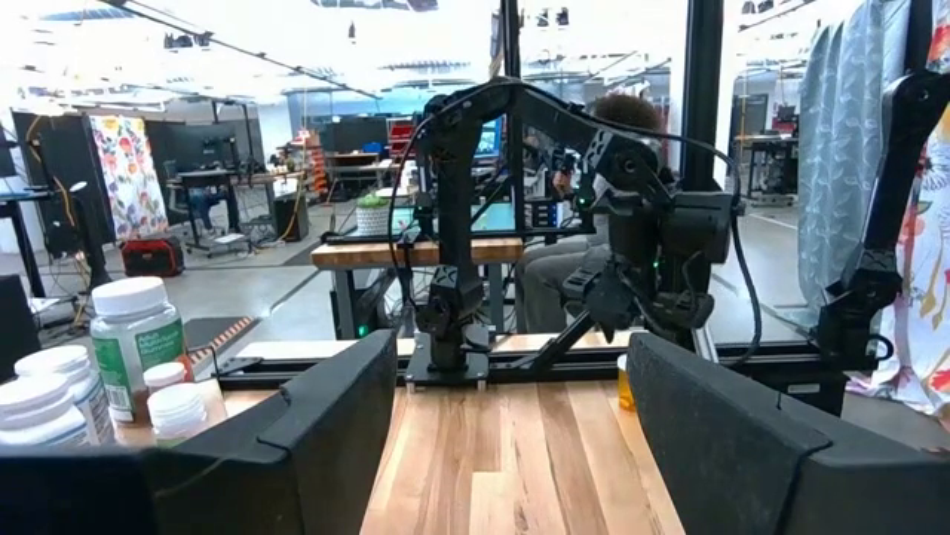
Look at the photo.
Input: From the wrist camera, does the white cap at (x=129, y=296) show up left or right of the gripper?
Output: left
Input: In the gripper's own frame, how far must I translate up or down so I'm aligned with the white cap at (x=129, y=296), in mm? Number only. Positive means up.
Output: -95
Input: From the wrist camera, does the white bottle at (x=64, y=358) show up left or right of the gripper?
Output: left
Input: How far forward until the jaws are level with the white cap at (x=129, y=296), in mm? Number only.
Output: 258
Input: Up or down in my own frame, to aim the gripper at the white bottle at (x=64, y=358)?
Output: down
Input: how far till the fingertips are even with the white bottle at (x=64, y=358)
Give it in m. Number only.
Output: 0.205
